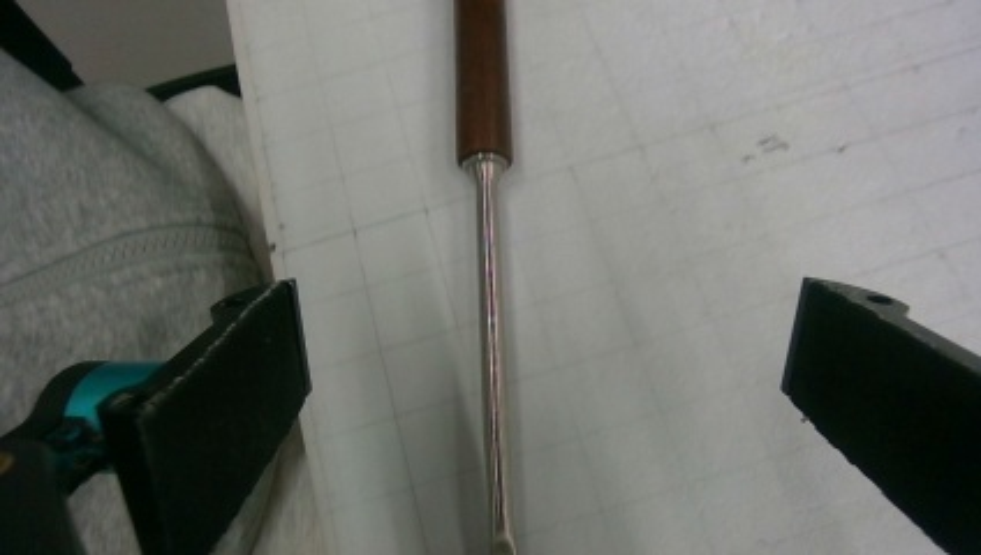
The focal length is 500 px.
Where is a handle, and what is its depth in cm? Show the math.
Position in the image: (482, 98)
Edge pixels: (457, 83), (507, 80)
Size in pixels = √((507 - 457)² + (83 - 80)²) = 50 px
Real size ≈ 1.6 cm
Distance from the camera = focal length × real size / size in pixels = 500 × 1.6 / 50 = 16.0 cm
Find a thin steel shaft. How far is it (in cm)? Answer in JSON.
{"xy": [484, 167], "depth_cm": 15.8}
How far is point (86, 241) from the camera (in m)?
0.19
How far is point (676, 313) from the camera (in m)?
0.15
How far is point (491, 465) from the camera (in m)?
0.14
